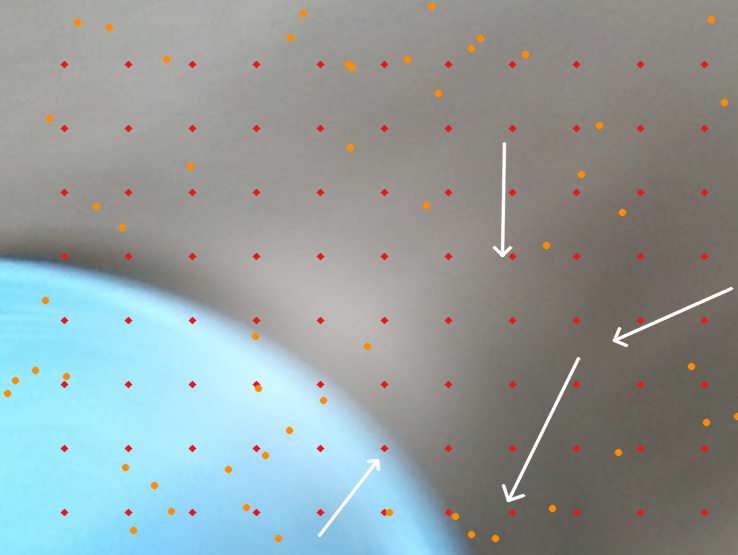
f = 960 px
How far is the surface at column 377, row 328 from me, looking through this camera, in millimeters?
198
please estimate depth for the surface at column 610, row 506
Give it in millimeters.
204
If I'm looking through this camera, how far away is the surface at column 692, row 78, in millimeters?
184
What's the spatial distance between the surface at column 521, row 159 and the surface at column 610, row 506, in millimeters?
78
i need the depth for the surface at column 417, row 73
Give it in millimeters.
186
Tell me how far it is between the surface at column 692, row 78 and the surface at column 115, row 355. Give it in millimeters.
124
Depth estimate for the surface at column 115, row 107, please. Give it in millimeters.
191
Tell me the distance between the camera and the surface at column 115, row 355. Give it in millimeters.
193
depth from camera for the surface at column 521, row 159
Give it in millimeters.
189
